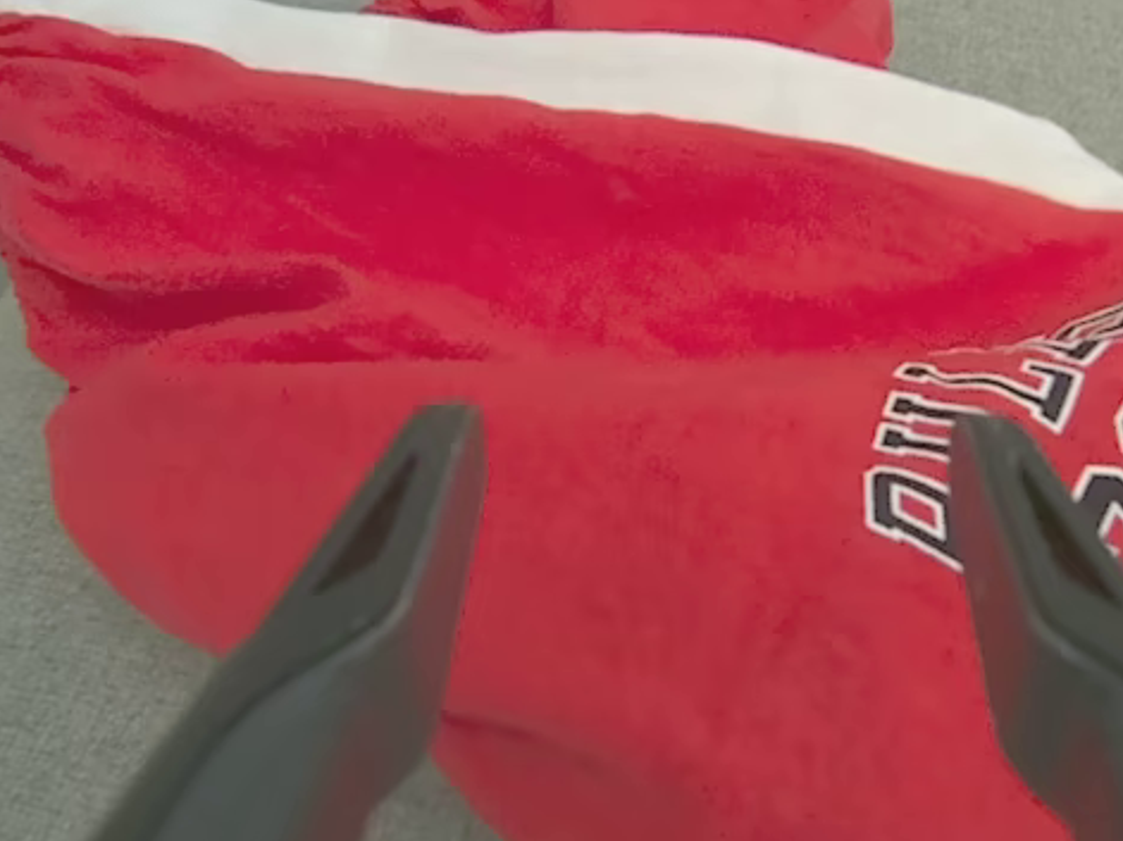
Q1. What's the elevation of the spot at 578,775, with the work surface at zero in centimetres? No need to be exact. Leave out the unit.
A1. 7

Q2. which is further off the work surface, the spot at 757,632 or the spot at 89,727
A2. spot at 757,632

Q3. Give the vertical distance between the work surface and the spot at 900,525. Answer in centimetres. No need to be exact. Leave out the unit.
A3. 8

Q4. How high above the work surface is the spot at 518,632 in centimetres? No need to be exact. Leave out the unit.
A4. 7

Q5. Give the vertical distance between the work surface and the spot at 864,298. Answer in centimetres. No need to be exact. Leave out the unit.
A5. 6

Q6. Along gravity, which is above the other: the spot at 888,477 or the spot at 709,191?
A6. spot at 888,477

